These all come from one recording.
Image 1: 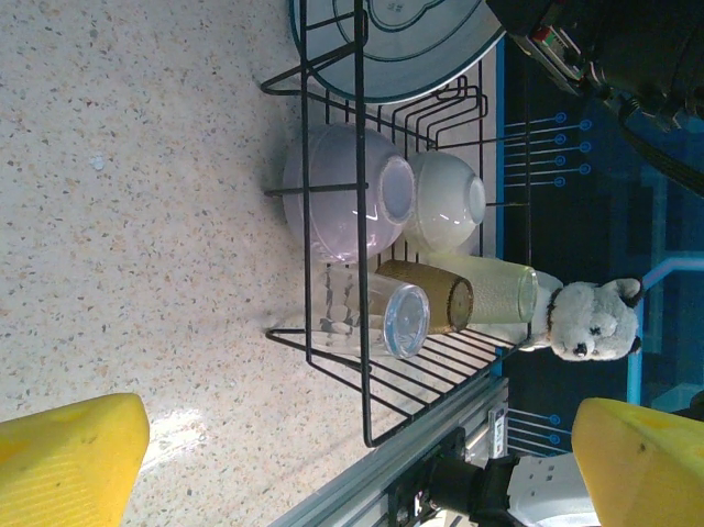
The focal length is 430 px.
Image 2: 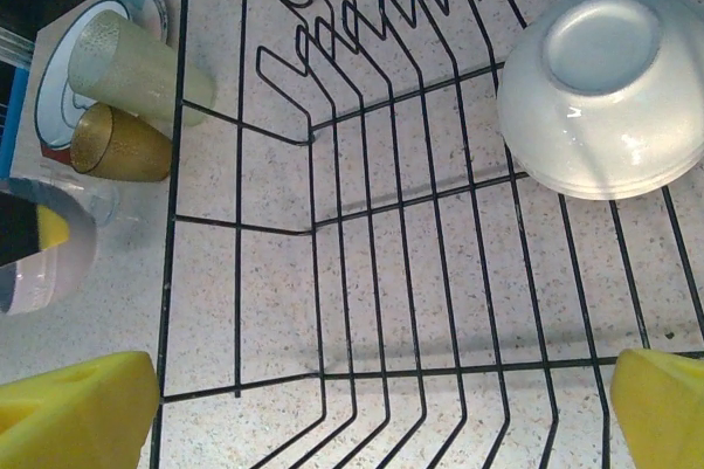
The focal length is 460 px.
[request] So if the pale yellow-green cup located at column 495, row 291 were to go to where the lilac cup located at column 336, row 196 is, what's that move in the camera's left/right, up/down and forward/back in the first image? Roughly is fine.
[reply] 0.16 meters to the left / 0.07 meters up / 0.14 meters back
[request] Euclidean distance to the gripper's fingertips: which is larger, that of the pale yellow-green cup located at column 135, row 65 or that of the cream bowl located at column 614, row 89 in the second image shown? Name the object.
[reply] The pale yellow-green cup
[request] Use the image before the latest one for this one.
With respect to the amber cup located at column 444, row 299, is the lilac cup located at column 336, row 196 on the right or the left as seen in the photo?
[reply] Left
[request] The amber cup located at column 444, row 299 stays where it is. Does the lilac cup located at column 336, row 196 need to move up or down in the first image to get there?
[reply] Down
